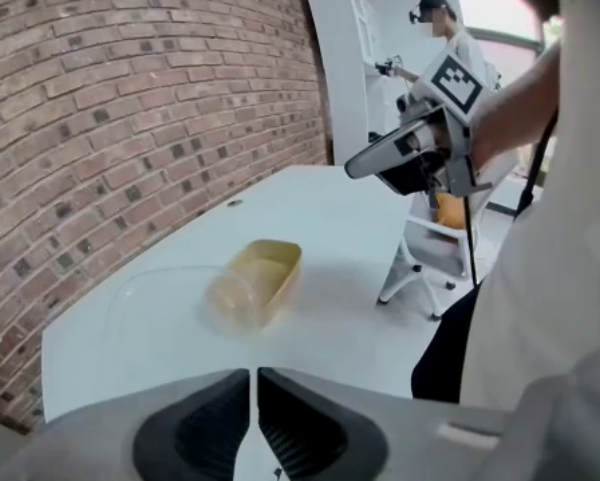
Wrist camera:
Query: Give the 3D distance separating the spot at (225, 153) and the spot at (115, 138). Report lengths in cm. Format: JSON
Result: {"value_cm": 40}
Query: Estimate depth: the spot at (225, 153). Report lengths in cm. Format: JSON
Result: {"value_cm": 73}
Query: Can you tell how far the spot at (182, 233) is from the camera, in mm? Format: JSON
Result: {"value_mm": 559}
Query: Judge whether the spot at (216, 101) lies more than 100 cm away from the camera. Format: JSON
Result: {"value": false}
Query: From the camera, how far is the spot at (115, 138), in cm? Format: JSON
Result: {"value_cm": 38}
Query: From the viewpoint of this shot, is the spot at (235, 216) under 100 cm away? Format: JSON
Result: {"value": true}
